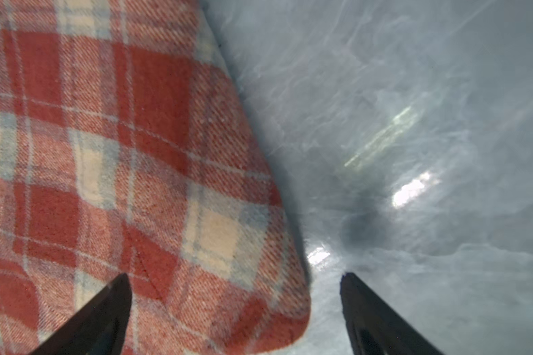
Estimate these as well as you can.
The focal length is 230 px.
Prompt: I'm trying to aim at the plaid — tell me the sideways and up/down shift. Round it.
Response: Needs 9 cm left and 2 cm up to point at the plaid.

Prompt: What depth does the camera see the plaid at? Round it.
Response: Maybe 14 cm.

